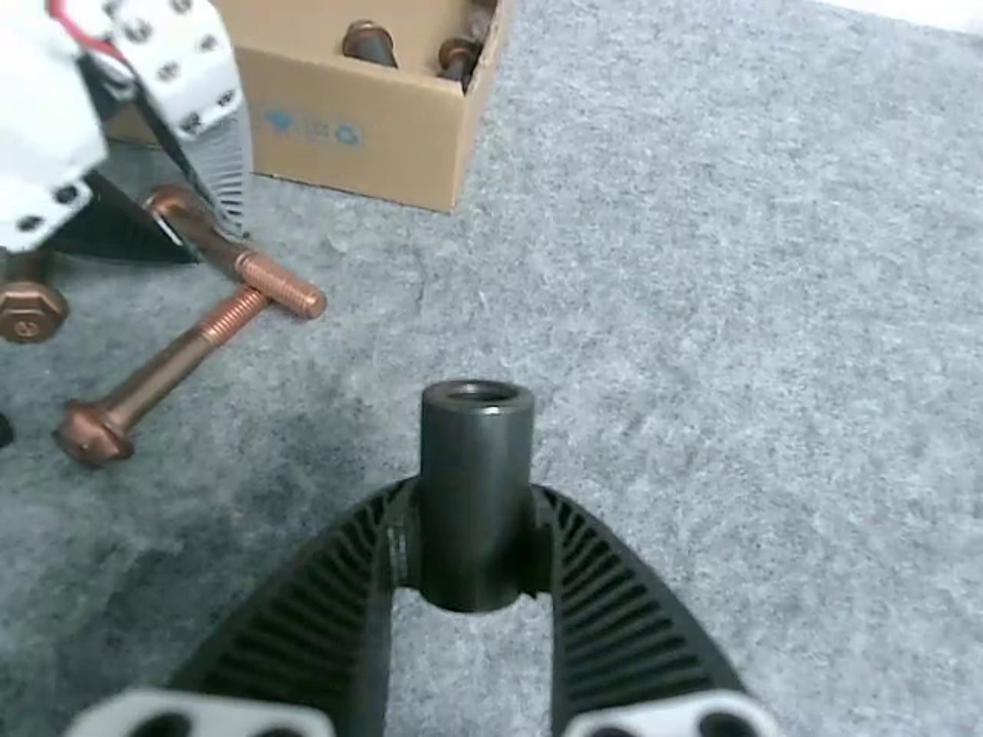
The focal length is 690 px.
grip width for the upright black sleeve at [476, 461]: 0.018 meters
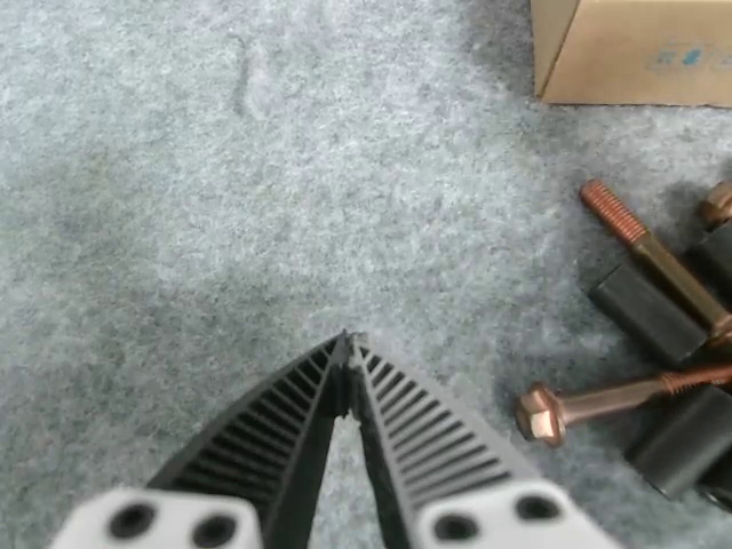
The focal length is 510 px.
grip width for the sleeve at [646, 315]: 0.016 meters
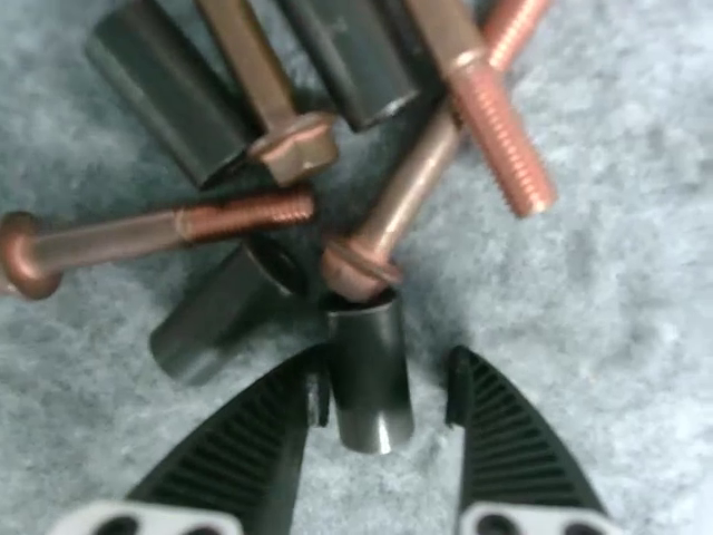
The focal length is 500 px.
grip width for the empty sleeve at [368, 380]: 0.016 meters
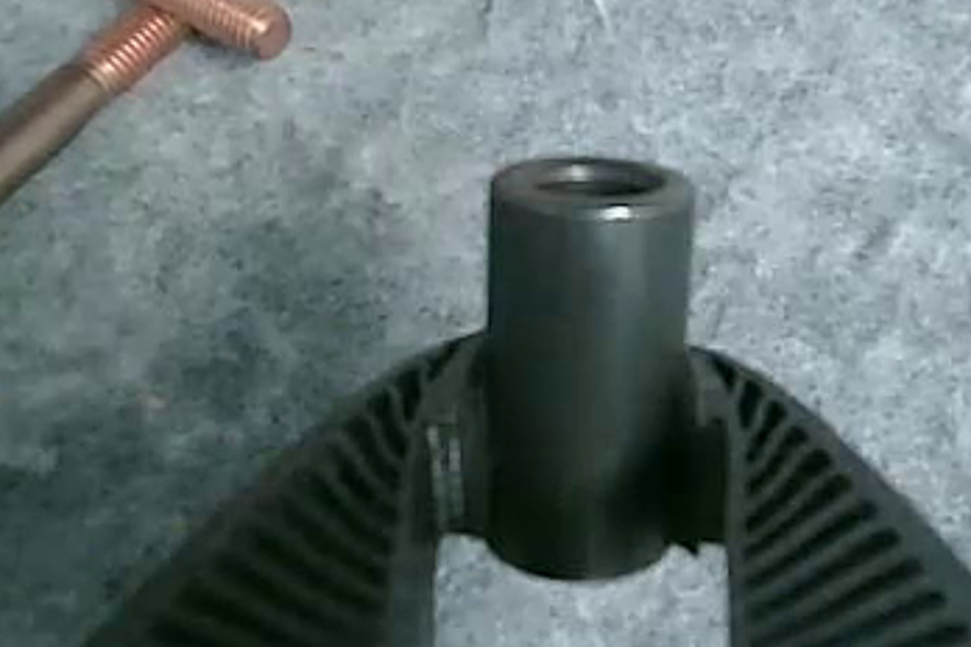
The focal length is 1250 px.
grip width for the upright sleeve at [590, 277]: 0.018 meters
